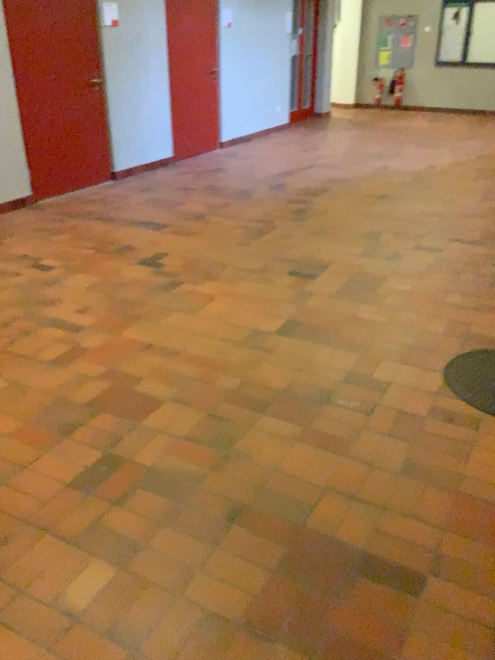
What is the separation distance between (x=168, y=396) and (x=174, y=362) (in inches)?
11.8

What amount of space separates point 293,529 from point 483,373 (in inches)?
55.5

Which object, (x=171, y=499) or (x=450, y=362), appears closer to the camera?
(x=171, y=499)

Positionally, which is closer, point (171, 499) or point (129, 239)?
point (171, 499)

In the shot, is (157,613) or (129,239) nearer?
(157,613)

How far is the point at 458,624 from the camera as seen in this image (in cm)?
161

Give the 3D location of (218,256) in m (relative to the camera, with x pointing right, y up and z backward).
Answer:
(-0.21, 0.53, -4.31)

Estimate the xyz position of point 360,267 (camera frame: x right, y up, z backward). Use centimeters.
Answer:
(78, 43, -411)

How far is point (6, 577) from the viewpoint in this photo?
5.73 ft

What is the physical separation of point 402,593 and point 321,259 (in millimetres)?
2857

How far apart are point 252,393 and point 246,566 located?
38.5 inches

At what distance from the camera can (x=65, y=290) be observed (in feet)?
12.3

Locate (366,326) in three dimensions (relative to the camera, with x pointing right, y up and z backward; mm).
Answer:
(652, 20, -3276)

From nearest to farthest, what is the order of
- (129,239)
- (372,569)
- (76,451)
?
(372,569) < (76,451) < (129,239)

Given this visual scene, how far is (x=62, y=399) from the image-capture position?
8.55 feet

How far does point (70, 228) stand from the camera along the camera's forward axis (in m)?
4.92

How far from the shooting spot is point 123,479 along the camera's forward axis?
2135 mm

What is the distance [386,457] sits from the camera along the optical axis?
89.0 inches

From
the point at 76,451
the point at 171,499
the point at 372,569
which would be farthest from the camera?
the point at 76,451

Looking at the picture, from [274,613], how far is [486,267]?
319 centimetres

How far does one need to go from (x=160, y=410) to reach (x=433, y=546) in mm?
1218

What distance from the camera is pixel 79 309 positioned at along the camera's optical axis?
346 centimetres

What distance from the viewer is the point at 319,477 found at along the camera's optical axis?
2.16 m
